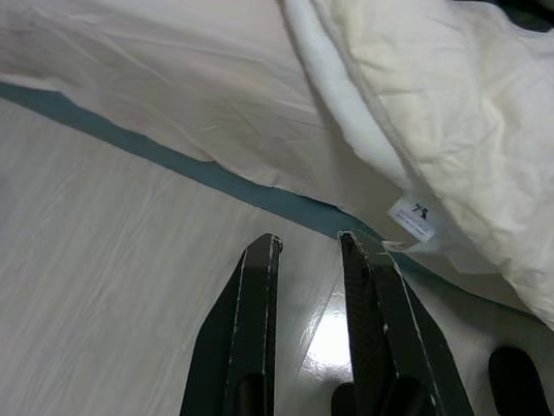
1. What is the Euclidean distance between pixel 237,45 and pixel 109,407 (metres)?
0.638 m or so.
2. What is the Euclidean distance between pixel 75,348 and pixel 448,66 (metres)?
0.731 m or so.
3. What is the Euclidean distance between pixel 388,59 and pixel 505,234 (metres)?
0.127 m or so.
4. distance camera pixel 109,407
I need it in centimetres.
The depth is 69.6 cm.
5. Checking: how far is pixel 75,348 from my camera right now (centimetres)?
Somewhere near 72.7 cm.
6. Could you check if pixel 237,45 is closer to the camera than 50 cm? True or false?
true
